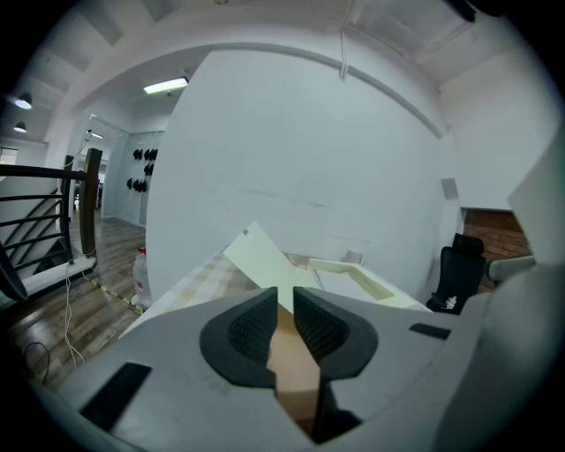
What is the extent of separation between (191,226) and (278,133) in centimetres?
68.2

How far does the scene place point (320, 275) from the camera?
0.48 metres

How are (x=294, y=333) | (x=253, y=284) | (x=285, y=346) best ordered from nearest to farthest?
(x=285, y=346), (x=294, y=333), (x=253, y=284)

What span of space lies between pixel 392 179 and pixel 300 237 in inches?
28.79

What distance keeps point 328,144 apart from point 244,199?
548 millimetres

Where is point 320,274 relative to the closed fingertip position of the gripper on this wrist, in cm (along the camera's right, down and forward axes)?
(12.8, 14.0, 37.5)

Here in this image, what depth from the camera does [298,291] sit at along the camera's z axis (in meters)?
0.10

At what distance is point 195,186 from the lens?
0.61m

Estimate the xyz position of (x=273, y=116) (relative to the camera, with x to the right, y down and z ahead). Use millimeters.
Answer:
(-62, -587, 606)

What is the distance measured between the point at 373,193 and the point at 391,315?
2.816 feet

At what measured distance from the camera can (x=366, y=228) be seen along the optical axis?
73.5 centimetres

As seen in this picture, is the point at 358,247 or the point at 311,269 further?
the point at 358,247

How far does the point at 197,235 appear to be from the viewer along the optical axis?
64.5 centimetres

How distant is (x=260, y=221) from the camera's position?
0.67 meters

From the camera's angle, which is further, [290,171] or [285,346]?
[290,171]

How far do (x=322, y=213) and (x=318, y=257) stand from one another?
0.25 metres

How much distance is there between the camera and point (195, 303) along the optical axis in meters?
0.23

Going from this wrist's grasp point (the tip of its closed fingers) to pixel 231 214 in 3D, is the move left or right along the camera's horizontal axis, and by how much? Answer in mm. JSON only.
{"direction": "left", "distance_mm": 277}

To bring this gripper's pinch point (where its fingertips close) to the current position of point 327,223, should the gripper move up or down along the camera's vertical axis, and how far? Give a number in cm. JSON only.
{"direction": "up", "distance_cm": 5.9}

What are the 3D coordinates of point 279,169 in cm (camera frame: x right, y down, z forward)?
(-2.6, -28.4, 64.6)

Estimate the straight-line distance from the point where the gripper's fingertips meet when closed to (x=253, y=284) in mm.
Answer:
291

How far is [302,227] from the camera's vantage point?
0.69 m

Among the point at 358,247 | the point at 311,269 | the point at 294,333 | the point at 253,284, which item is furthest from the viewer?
the point at 358,247

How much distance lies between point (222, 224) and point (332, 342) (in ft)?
2.26

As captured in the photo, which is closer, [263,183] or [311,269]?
[311,269]

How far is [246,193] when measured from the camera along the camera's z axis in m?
0.65

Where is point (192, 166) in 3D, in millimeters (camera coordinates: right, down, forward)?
(-492, -314, 599)
